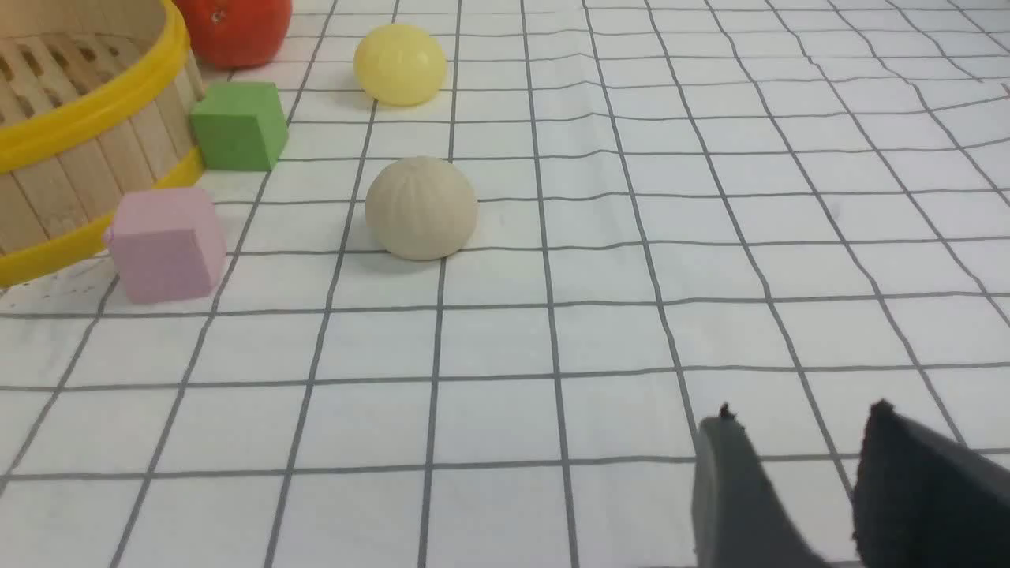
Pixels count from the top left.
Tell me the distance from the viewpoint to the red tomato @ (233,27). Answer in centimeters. That's 43.9 cm.
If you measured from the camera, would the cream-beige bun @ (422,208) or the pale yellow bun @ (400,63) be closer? It looks like the cream-beige bun is nearer.
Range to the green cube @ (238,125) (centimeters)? Estimated at 36.8 cm.
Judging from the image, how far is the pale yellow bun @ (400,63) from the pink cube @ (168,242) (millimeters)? About 185 mm.
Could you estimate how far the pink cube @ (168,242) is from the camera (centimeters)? Approximately 29.3 cm.
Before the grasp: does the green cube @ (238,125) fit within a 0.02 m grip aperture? no
